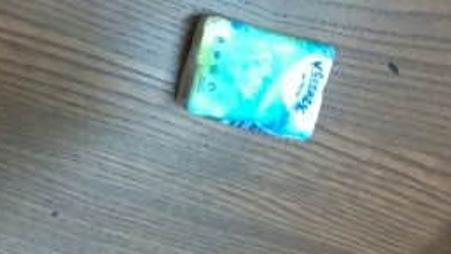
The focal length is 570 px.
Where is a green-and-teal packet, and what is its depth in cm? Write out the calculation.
Location: (254, 69)
Edges: (187, 61), (321, 95)
Size in pixels = sqrt((321 - 187)^2 + (95 - 61)^2) = 138 px
True size ≈ 7.5 cm
Distance = focal length * true size / size in pixels = 570 * 7.5 / 138 = 31.0 cm
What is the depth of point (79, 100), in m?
0.31
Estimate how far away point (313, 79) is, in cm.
30.4
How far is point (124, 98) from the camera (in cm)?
31.8
